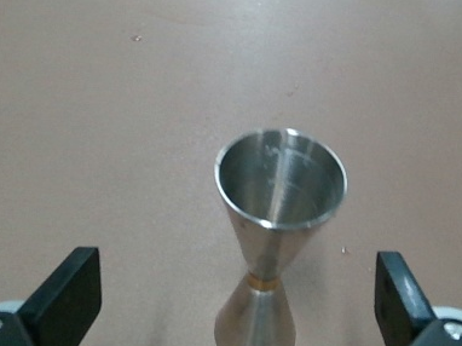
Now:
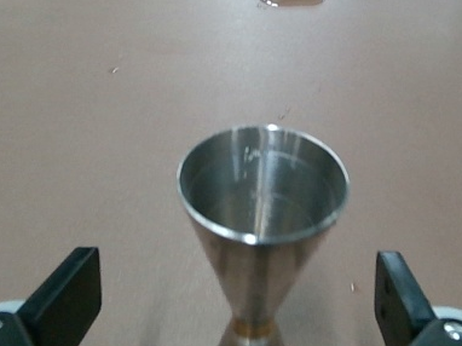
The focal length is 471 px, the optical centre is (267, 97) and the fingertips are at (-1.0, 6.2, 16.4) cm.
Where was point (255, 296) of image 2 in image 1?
[267, 260]
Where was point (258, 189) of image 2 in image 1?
[275, 177]
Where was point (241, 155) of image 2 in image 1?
[262, 151]
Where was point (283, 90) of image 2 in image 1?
[293, 66]
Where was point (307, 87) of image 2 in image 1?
[316, 65]
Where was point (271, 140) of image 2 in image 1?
[290, 142]
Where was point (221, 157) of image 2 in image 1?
[248, 154]
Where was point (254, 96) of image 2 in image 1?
[266, 72]
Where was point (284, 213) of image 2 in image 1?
[295, 198]
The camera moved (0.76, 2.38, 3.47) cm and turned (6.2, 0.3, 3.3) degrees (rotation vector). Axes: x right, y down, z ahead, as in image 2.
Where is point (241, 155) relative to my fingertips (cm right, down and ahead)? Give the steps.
In image 1: (262, 151)
Lens distortion: small
With the camera's turn undone = (262, 151) rotated by (-6.2, -0.3, -3.3) degrees = (264, 204)
Disparity in y = 204 − 155 = 49 px
Pixels from centre = 204 − 97 = 107 px
Depth = (focal length × move down − pixels from centre × move ahead) ÷ disparity = (471 × 2.38 − 107 × 3.47) ÷ 49 = (1120.98 − 371.29) ÷ 49 = 749.69 ÷ 49 = 15.3 cm
Right of the camera = (x − centre x) × depth ÷ focal length = (241 − 267) × 15.3 ÷ 471 = -0.8 cm
Down from the camera = (y − centre y) × depth ÷ focal length = (155 − 97) × 15.3 ÷ 471 = 1.9 cm
From the fingertips = (right, down, depth) − fingertips = (-0.8, 1.9, 15.3) − (-1.0, 6.2, 16.4) = (0.2, -4.3, -1.1) cm
Between the fingers? no
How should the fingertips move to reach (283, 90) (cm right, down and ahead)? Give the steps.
In image 1: (293, 66)
Lens distortion: small
With the camera's turn undone = (293, 66) rotated by (-6.2, -0.3, -3.3) degrees = (290, 116)
Disparity in y = 116 − 90 = 26 px
Pixels from centre = 116 − 97 = 19 px
Depth = (focal length × move down − pixels from centre × move ahead) ÷ disparity = (471 × 2.38 − 19 × 3.47) ÷ 26 = (1120.98 − 65.93) ÷ 26 = 1055.05 ÷ 26 = 40.6 cm
Right of the camera = (x − centre x) × depth ÷ focal length = (283 − 267) × 40.6 ÷ 471 = 1.4 cm
Down from the camera = (y − centre y) × depth ÷ focal length = (90 − 97) × 40.6 ÷ 471 = -0.6 cm
From the fingertips = (right, down, depth) − fingertips = (1.4, -0.6, 40.6) − (-1.0, 6.2, 16.4) = (2.4, -6.8, 24.2) cm
Between the fingers? no
